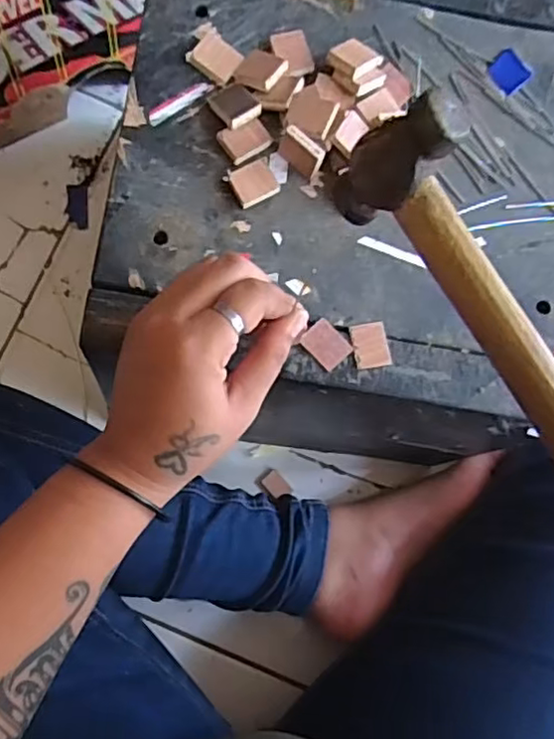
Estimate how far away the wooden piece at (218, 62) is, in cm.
35.2
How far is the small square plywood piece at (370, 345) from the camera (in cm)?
33.7
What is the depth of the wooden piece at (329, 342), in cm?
33.6
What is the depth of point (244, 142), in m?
0.342
